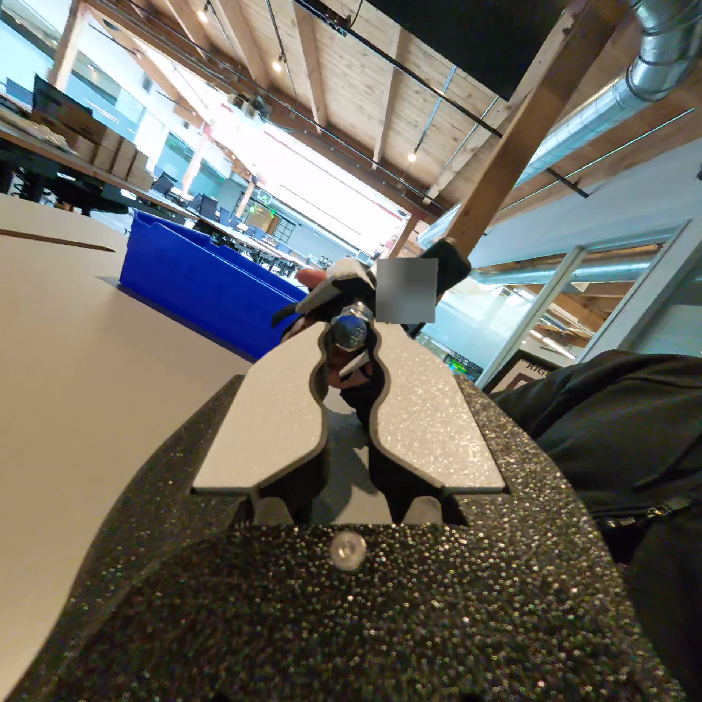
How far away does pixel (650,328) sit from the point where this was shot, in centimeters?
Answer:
185.7
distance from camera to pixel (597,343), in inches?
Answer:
81.0
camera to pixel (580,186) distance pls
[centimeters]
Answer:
322.2
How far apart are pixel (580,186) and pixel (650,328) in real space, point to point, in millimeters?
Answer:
2238
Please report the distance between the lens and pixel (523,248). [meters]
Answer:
3.749
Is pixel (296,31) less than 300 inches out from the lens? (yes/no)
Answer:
Yes
